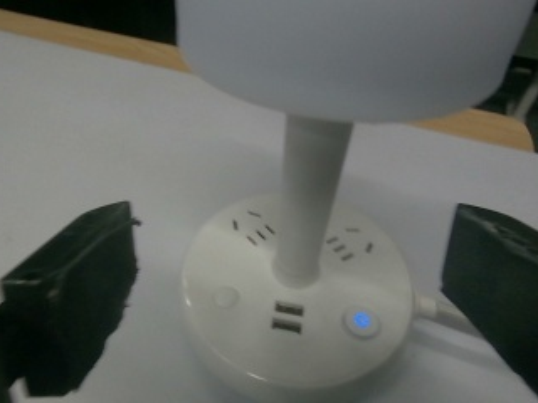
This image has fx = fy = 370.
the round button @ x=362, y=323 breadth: 16 millimeters
